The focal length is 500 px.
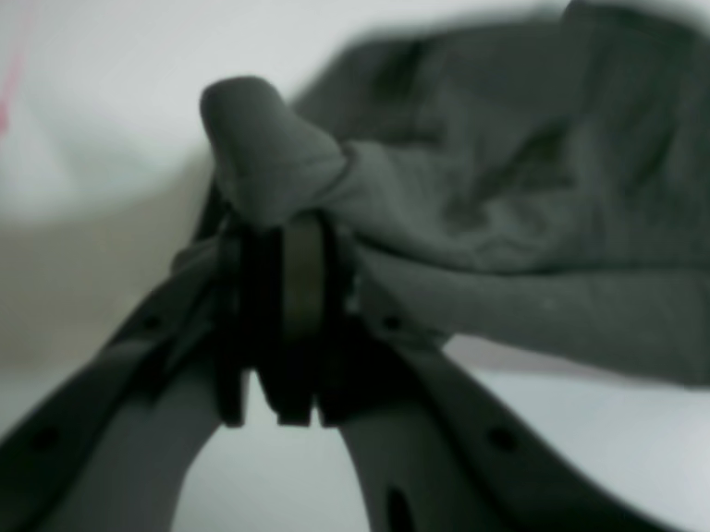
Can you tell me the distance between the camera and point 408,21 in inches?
13.33

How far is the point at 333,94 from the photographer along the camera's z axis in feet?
0.990

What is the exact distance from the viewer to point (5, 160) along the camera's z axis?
0.912ft

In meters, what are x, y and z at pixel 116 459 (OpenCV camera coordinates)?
(-0.032, 0.026, 0.062)

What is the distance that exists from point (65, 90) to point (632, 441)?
37.4 cm

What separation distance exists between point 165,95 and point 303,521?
0.841 ft

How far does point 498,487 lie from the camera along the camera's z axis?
0.058 metres

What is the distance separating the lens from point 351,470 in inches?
9.35

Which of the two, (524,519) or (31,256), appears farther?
(31,256)

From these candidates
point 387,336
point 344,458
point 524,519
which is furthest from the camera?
point 344,458

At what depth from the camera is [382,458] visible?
0.087 m

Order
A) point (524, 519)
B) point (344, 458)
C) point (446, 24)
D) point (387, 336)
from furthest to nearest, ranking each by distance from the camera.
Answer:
point (446, 24) > point (344, 458) > point (387, 336) > point (524, 519)

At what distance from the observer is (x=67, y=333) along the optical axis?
24.4 cm

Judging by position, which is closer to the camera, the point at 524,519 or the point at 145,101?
the point at 524,519

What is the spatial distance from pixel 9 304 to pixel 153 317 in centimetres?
22.2

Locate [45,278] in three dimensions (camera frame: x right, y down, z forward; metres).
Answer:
(-0.169, 0.007, 0.253)

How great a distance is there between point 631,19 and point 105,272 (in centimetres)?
33.3

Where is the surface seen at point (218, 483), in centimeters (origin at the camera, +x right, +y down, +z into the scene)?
(-6.5, 10.3, 22.9)

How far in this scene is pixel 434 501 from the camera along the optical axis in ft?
0.226

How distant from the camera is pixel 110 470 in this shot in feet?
0.198

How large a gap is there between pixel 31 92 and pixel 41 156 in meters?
0.052

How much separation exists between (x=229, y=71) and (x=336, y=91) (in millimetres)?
72
